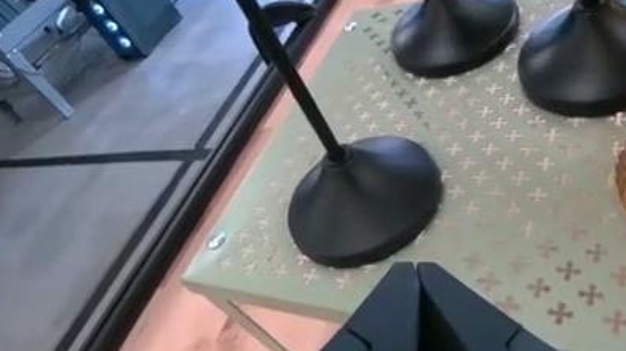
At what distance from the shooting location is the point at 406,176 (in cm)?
21.3

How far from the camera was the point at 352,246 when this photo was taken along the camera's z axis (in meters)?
0.204

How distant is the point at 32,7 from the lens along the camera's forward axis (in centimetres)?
360.9

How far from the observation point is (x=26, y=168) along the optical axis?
3.408 metres

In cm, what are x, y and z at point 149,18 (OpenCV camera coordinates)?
(-115.3, -112.1, 389.7)

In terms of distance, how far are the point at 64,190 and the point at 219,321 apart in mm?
2807

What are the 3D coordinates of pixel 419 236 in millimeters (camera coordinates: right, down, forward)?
(43, 25, 203)

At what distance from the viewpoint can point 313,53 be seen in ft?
2.193

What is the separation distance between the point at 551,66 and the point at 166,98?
3177mm

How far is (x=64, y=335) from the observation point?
2.033 m

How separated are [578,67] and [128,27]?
3.947m

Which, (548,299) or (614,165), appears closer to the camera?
(548,299)

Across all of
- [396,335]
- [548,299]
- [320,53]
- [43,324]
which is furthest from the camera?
[43,324]

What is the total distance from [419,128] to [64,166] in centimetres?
325.9

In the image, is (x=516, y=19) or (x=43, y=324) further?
(x=43, y=324)

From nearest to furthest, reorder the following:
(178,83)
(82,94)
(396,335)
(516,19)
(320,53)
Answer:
1. (396,335)
2. (516,19)
3. (320,53)
4. (178,83)
5. (82,94)

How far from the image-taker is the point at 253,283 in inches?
9.08

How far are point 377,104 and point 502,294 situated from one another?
13.9 centimetres

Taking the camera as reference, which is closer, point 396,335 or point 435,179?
point 396,335

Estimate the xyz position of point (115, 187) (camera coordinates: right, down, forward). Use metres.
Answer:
(-0.976, 0.064, 2.712)

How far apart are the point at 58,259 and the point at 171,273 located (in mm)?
2232

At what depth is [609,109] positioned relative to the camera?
202 millimetres

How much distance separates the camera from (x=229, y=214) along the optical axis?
0.273 m
